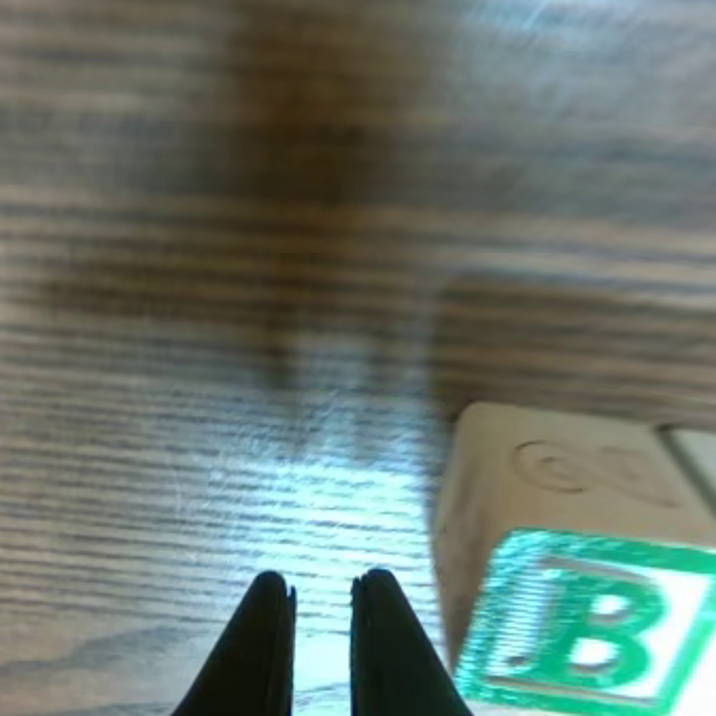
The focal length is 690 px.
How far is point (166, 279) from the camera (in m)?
0.101
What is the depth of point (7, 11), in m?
0.087
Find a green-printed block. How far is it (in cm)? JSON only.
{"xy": [600, 606], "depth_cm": 8.3}
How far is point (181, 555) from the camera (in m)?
0.123
